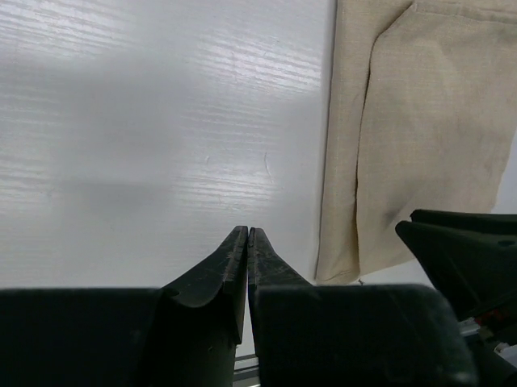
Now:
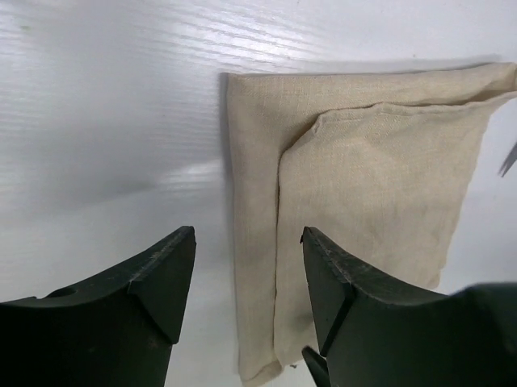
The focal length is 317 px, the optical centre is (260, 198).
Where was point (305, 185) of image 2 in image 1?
[389, 76]
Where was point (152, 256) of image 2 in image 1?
on the gripper
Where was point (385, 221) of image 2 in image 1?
[448, 136]
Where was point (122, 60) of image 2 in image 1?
out of view
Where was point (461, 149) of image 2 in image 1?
[515, 80]
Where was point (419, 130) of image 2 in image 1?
[482, 47]
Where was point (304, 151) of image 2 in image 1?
[393, 41]
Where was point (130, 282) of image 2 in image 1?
on the gripper
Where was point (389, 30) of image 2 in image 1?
out of view
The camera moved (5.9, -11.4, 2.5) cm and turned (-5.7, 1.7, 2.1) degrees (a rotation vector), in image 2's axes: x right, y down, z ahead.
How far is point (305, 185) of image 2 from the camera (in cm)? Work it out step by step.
In image 1: (389, 76)
Lens distortion: small
With the camera's turn undone = (389, 76) rotated by (5.7, -1.7, -2.1) degrees = (378, 35)
Parallax in y = 35 - 185 = -150 px
Pixels from centre = 35 - 198 = -163 px
Depth = (focal length * move down - pixels from centre * move ahead) / parallax = (317 * (-11.4) - (-163) * 2.5) / (-150) = (-3613.8 - (-407.5)) / (-150) = -3206.3 / (-150) = 21.4 cm
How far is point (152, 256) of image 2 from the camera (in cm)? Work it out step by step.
In image 1: it moves with the camera, so can't triangulate
Depth by eye ≈ 10.4 cm
